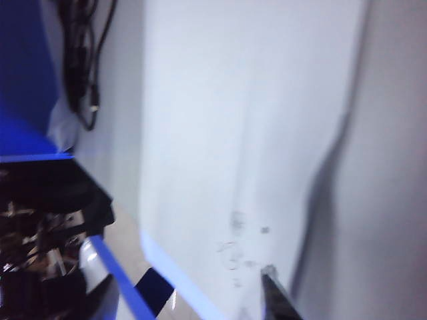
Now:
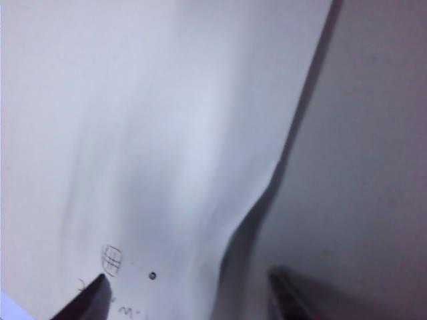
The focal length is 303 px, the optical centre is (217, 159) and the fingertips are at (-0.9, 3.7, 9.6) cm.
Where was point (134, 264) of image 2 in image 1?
[253, 223]
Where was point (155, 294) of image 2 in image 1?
[268, 244]
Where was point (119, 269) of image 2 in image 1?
[244, 229]
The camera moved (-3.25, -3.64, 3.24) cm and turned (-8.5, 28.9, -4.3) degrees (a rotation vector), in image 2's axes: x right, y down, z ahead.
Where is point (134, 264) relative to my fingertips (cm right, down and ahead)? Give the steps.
In image 1: (253, 223)
Lens distortion: small
With the camera's turn undone = (253, 223) rotated by (8.5, -28.9, 4.3) degrees = (91, 176)
Parallax in y = 176 - 264 = -88 px
Pixels from centre = 176 - 159 = 17 px
Depth = (focal length * move down - pixels from centre * move ahead) / parallax = (303 * (-3.64) - 17 * 3.24) / (-88) = (-1102.92 - 55.08) / (-88) = -1158 / (-88) = 13.2 cm
Right of the camera = (x - centre x) * depth / focal length = (134 - 217) * 13.2 / 303 = -3.6 cm
Down from the camera = (y - centre y) * depth / focal length = (264 - 159) * 13.2 / 303 = 4.6 cm
From the fingertips = (right, down, depth) - fingertips = (-3.6, 4.6, 13.2) - (-0.9, 3.7, 9.6) = (-2.7, 0.9, 3.6) cm
Between the fingers? no
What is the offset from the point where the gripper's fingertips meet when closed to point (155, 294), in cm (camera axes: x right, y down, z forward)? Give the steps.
In image 1: (268, 244)
Lens distortion: small
With the camera's turn undone = (268, 244) rotated by (8.5, -28.9, 4.3) degrees = (106, 197)
Parallax in y = 197 - 294 = -97 px
Pixels from centre = 197 - 159 = 38 px
Depth = (focal length * move down - pixels from centre * move ahead) / parallax = (303 * (-3.64) - 38 * 3.24) / (-97) = (-1102.92 - 123.12) / (-97) = -1226.04 / (-97) = 12.6 cm
Right of the camera = (x - centre x) * depth / focal length = (155 - 217) * 12.6 / 303 = -2.6 cm
Down from the camera = (y - centre y) * depth / focal length = (294 - 159) * 12.6 / 303 = 5.6 cm
From the fingertips = (right, down, depth) - fingertips = (-2.6, 5.6, 12.6) - (-0.9, 3.7, 9.6) = (-1.7, 1.9, 3.0) cm
Between the fingers? no
